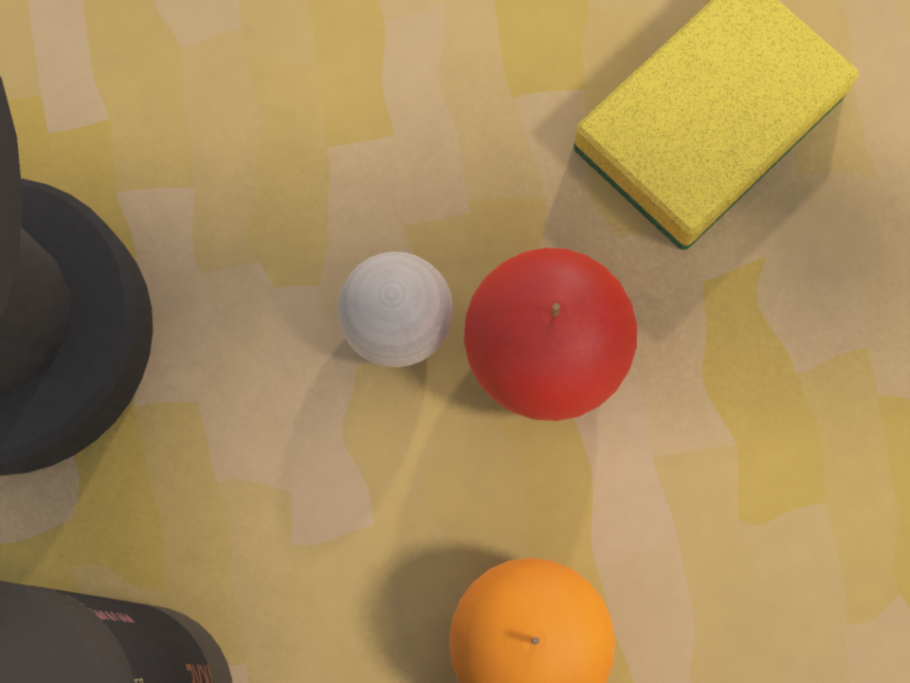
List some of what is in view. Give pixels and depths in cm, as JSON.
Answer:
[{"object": "sponge", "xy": [713, 113], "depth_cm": 54.5}]

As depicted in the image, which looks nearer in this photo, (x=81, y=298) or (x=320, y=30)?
(x=81, y=298)

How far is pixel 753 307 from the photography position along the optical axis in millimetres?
549

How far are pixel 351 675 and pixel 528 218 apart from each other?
20.8cm

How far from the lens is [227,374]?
0.55m

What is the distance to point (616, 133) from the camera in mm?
544

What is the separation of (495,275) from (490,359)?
0.04 m

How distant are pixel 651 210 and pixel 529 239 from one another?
5.4cm

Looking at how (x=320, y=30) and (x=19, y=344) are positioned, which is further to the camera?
(x=320, y=30)

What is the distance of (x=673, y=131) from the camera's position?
54.4 cm

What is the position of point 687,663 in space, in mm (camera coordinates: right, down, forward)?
(94, 130, 514)

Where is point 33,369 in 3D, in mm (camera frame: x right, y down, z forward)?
(-166, 11, 503)

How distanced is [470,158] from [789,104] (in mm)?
139

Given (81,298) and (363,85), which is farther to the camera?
(363,85)

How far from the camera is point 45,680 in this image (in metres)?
0.32

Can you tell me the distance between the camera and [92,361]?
20.18 inches

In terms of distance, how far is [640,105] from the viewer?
1.793 ft

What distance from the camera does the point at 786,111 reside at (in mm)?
545
